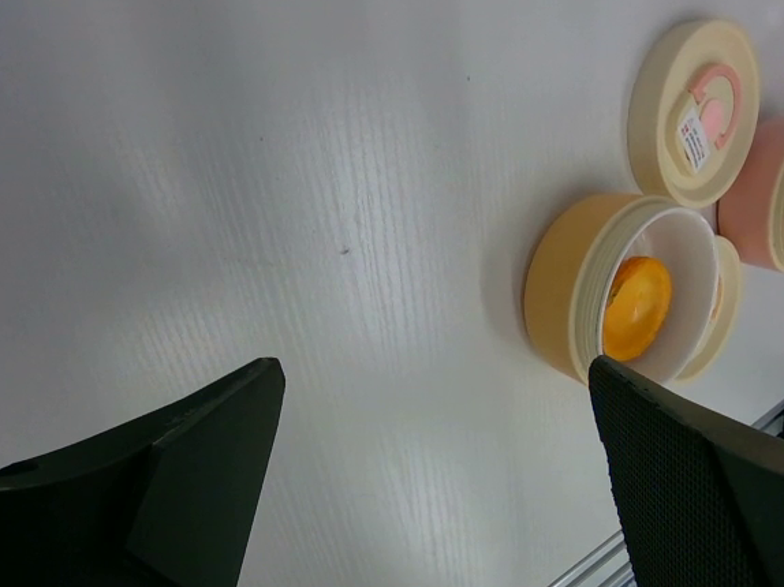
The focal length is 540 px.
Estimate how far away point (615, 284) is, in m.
0.287
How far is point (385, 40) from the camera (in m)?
0.222
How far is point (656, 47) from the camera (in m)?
0.315
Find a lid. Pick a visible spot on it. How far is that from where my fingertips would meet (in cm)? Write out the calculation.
Where the fingertips would meet: pixel (431, 371), depth ~ 14.9 cm
Lid: pixel (723, 321), depth ~ 41.8 cm
Forward = object depth - fingertip depth = 41.8 - 14.9 = 26.9 cm
Right of the fingertips ~ 23.2 cm
Down from the fingertips ~ -0.4 cm
Total distance = sqrt(forward**2 + right**2 + down**2) = sqrt(26.9**2 + 23.2**2 + (-0.4)**2) = 35.5 cm
